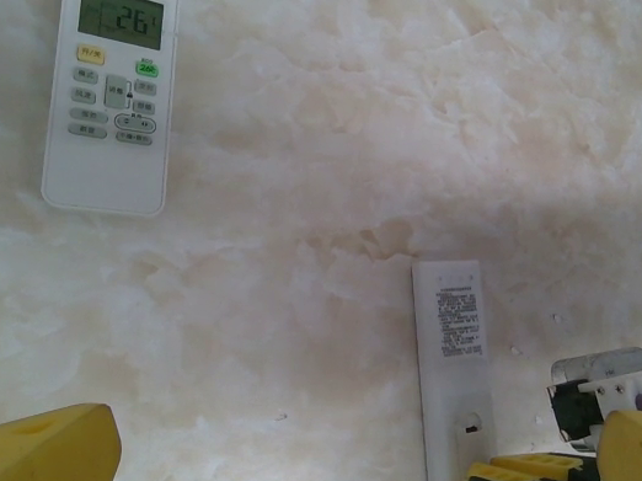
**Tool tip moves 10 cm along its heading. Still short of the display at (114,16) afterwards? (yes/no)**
yes

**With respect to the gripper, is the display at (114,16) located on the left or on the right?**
My answer: left.

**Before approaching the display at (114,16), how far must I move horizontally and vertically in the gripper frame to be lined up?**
Move 12.4 cm left and 7.4 cm up.

